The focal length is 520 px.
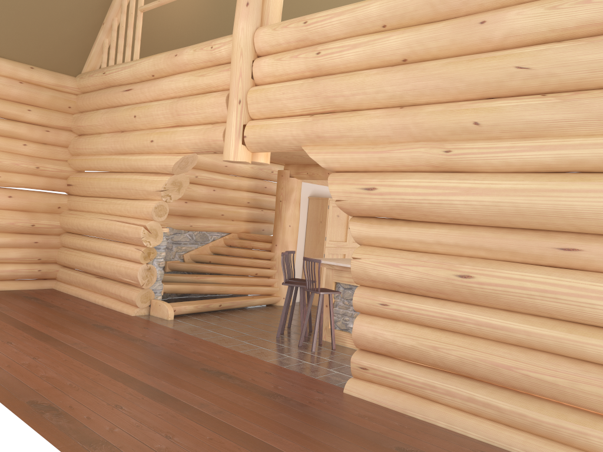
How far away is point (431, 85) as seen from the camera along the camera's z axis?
536 cm

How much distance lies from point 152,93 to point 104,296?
3776mm

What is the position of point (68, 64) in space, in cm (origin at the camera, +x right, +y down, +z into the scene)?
(-470, -326, 1055)

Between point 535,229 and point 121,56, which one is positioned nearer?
point 535,229

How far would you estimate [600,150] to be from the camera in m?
4.31

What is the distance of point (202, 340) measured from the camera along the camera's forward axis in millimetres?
7531

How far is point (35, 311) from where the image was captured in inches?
333

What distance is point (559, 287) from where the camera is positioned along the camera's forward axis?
4.42m

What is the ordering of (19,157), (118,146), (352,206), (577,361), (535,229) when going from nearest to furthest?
(577,361)
(535,229)
(352,206)
(118,146)
(19,157)

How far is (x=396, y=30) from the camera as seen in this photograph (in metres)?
5.82

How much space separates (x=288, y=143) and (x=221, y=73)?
1.83m

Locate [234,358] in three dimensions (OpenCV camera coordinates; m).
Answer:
(-0.87, 1.71, 6.72)

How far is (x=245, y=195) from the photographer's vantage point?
475 inches

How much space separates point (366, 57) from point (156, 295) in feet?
18.1

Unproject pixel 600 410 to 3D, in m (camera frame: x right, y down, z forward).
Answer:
(2.42, 1.49, 4.22)

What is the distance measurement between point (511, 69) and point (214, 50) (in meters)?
4.56

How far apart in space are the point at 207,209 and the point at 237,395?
6.40 metres

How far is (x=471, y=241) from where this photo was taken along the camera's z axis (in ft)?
16.6

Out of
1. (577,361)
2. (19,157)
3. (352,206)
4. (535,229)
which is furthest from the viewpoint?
(19,157)

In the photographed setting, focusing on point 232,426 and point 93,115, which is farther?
point 93,115

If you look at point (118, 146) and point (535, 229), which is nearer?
point (535, 229)

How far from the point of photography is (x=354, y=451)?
427cm

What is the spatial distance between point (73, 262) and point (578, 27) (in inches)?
367
